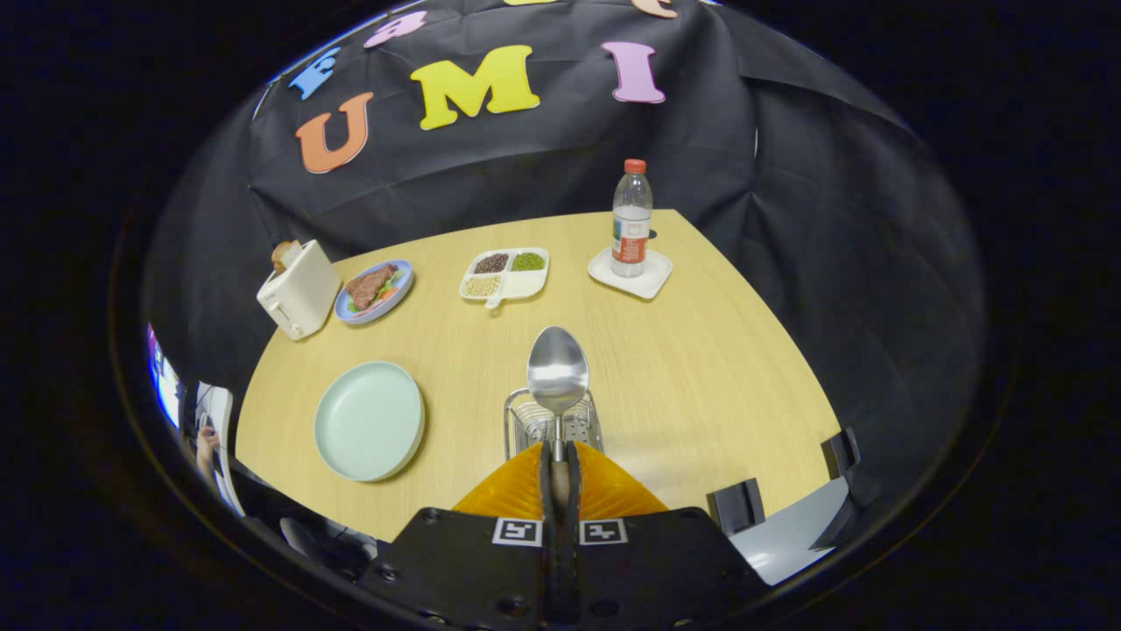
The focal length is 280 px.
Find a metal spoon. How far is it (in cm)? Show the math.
Location: (550, 388)
Opposite edges: (531, 393), (584, 393)
Size in pixels = 584 - 531 = 53 px
Actual size ≈ 3.0 cm
Depth = focal length * actual size / size in pixels = 280 * 3.0 / 53 = 15.8 cm
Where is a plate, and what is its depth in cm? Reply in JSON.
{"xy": [371, 404], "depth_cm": 31.9}
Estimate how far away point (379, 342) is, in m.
0.424
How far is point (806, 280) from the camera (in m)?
0.616
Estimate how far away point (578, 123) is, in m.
0.608
